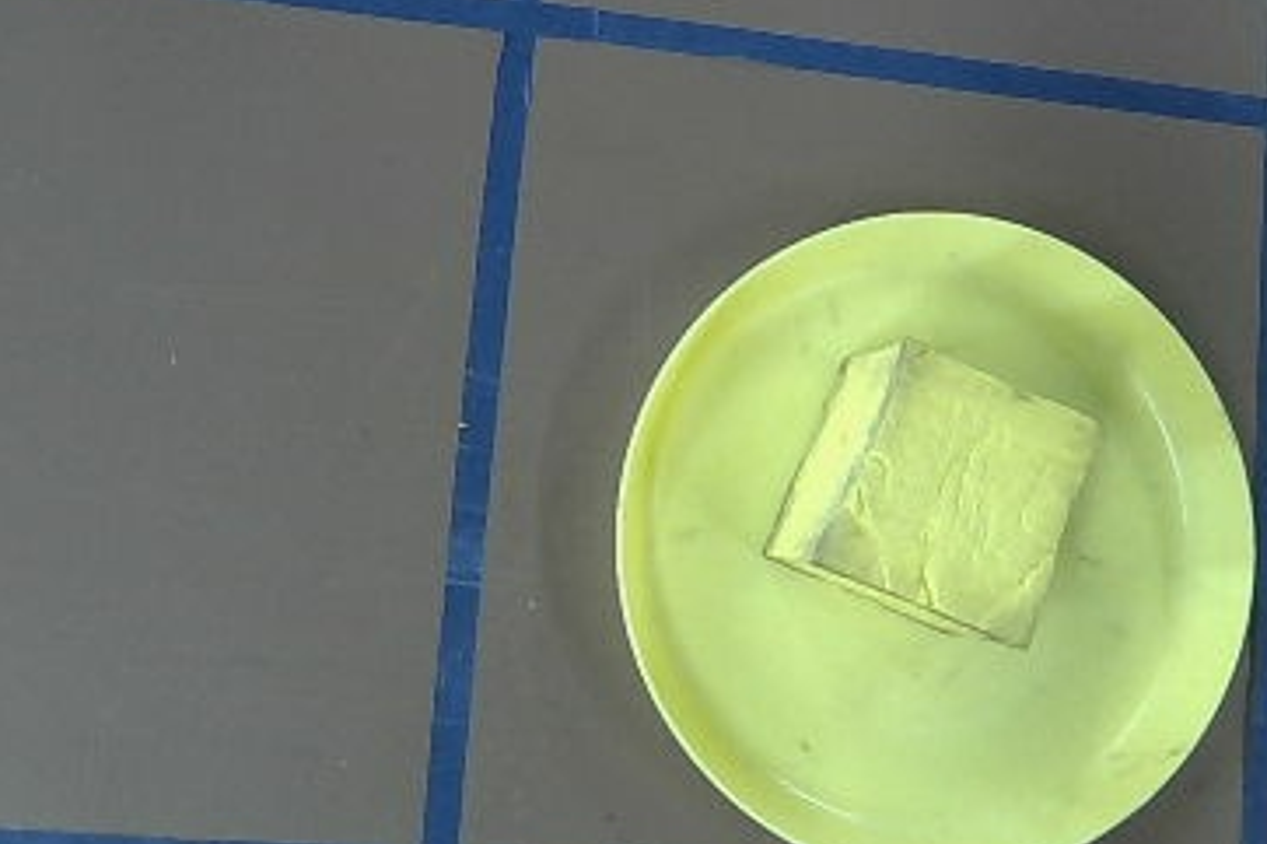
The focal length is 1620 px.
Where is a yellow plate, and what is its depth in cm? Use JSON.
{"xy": [901, 747], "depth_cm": 45.4}
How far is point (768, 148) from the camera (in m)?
0.468
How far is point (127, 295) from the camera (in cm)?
43.5
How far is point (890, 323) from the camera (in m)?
0.466
